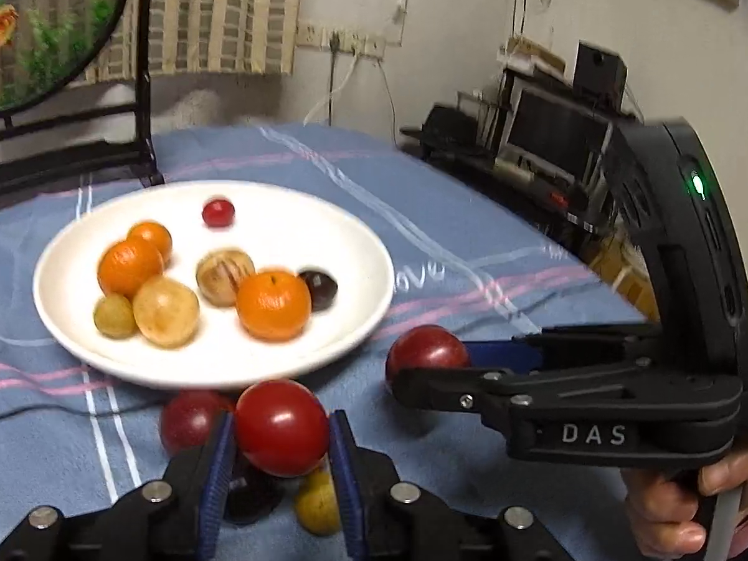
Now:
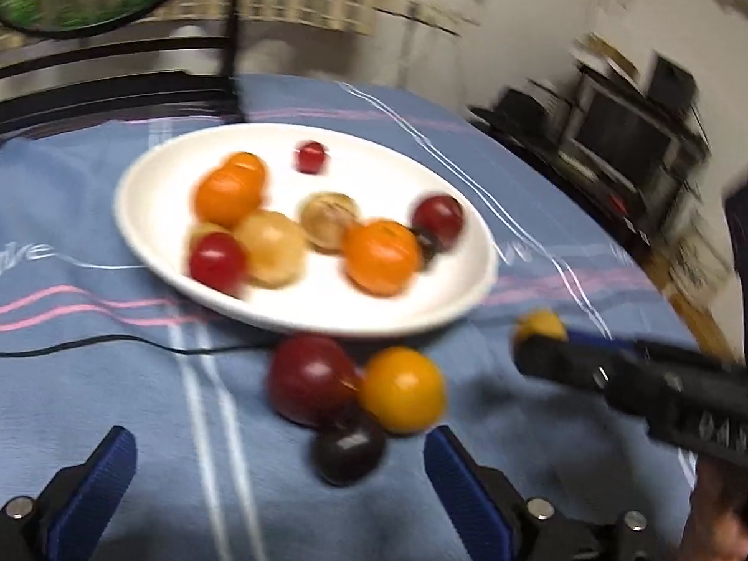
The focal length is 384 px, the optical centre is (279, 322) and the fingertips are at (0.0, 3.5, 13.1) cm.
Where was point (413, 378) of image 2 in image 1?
[289, 416]
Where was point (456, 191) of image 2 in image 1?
[360, 224]
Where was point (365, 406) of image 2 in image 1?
[242, 449]
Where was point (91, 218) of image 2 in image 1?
[19, 296]
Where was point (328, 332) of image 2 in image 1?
[217, 385]
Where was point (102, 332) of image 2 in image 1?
[28, 403]
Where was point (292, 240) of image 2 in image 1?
[180, 305]
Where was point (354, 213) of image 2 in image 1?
[245, 266]
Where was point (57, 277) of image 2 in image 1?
out of view
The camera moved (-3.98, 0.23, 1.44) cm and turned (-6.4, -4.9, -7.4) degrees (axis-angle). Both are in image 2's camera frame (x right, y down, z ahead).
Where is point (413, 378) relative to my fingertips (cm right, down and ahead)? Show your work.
In image 1: (289, 416)
Lens distortion: small
Without the rotation = (289, 416) rotated by (6.4, 4.9, 7.4) degrees = (312, 375)
Parallax in x = 312 - 413 = -101 px
Pixels from centre = 312 - 279 = 33 px
Depth = (focal length * move right - pixels from centre * move ahead) / parallax = (384 * (-3.98) - 33 * 1.44) / (-101) = (-1528.32 - 47.52) / (-101) = -1575.84 / (-101) = 15.6 cm
Right of the camera ≈ 5.7 cm
Down from the camera ≈ 2.4 cm
From the fingertips = (right, down, depth) - fingertips = (5.7, 2.4, 15.6) - (0.0, 3.5, 13.1) = (5.7, -1.1, 2.5) cm
Between the fingers? no
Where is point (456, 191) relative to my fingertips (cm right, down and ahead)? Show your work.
In image 1: (360, 224)
Lens distortion: too large to triangulate
Depth by eye ≈ 27.7 cm
Right of the camera ≈ 14.5 cm
Down from the camera ≈ -10.7 cm
From the fingertips = (right, down, depth) - fingertips = (14.5, -10.7, 27.7) - (0.0, 3.5, 13.1) = (14.5, -14.2, 14.6) cm
Between the fingers? no
